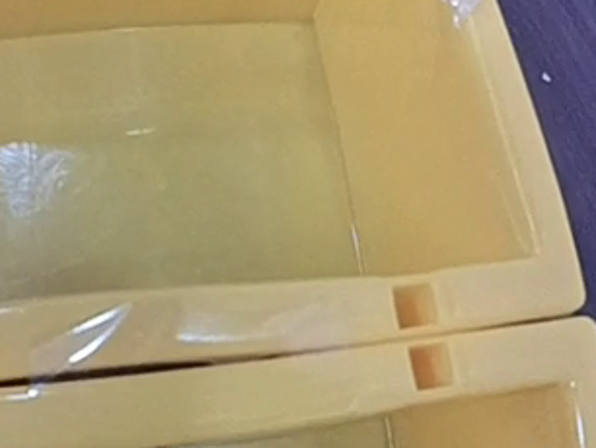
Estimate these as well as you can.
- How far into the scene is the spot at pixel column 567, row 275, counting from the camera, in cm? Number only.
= 10.8
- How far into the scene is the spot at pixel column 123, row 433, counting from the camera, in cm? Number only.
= 8.1
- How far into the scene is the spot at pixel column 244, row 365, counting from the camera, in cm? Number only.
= 8.9
